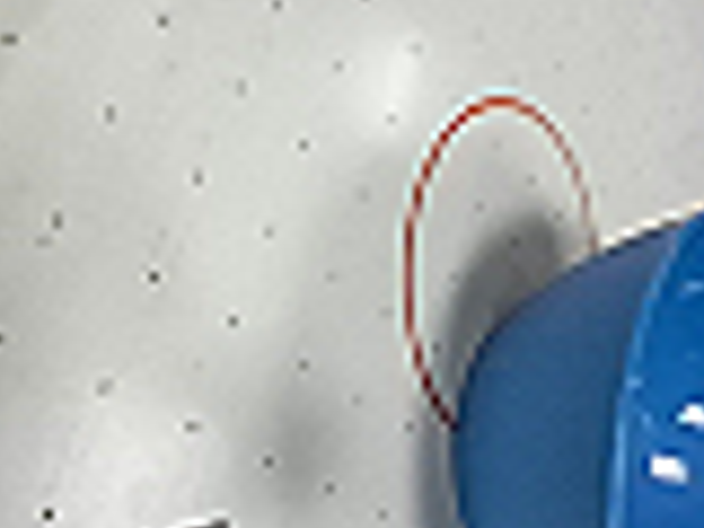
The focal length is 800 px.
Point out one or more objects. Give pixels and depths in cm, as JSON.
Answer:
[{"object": "red circle marking", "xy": [497, 259], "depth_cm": 27.3}, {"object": "blue bowl", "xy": [655, 426], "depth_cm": 30.6}]

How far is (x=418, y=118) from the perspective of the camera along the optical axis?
242mm

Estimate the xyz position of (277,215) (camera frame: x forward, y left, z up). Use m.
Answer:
(0.200, 0.019, 0.012)

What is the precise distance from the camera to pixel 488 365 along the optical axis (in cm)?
24.4

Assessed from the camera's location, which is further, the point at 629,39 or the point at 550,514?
the point at 629,39

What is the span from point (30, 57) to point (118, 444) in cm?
8.1

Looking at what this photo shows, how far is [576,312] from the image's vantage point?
0.219m

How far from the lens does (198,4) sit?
18.1 centimetres

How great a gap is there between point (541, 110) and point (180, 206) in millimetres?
167

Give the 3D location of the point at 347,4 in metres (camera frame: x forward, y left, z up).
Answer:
(0.218, 0.001, 0.072)

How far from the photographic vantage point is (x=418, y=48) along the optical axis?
0.792 feet

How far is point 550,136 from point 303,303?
0.465 ft

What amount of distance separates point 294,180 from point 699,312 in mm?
169

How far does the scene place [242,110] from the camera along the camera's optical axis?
19.1 cm

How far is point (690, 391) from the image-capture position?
0.302 metres

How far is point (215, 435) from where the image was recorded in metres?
0.188

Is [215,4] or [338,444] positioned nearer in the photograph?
[215,4]

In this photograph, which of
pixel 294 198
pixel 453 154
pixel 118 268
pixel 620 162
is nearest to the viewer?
pixel 118 268
